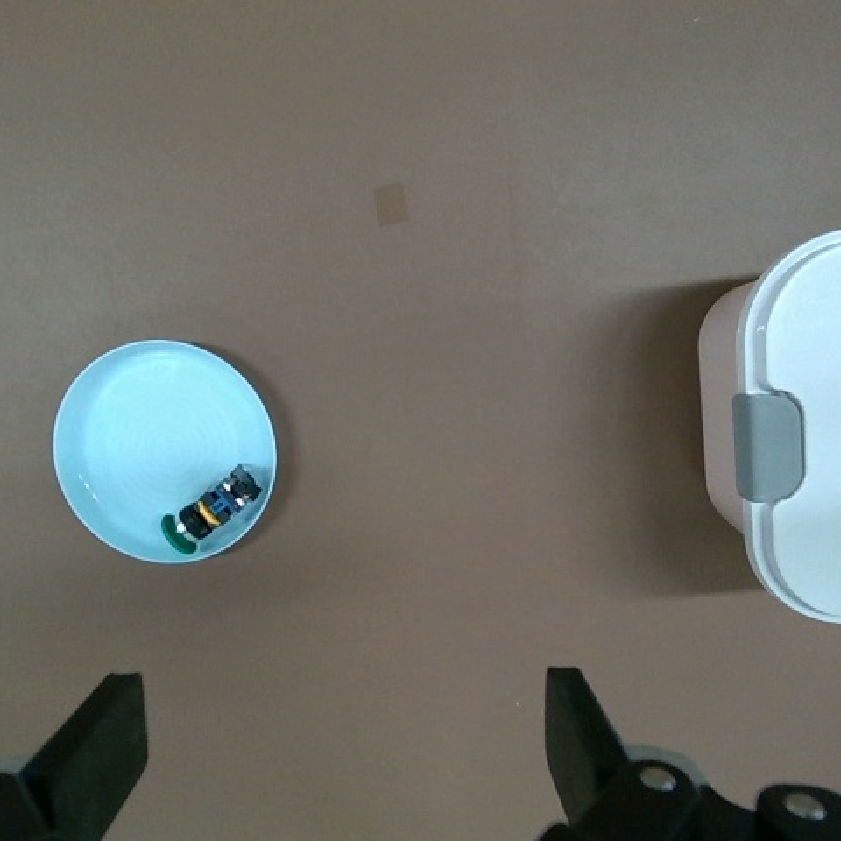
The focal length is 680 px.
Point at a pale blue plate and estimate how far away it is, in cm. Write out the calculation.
Pixel: (160, 419)
Opposite edges: (84, 371), (245, 532)
Size in pixels = √((245 − 84)² + (532 − 371)²) = 228 px
Physical size ≈ 18.5 cm
Distance from the camera = focal length × physical size / size in pixels = 680 × 18.5 / 228 = 55.2 cm
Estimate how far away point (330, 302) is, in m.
0.545
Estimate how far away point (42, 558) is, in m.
0.587
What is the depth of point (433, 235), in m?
0.534
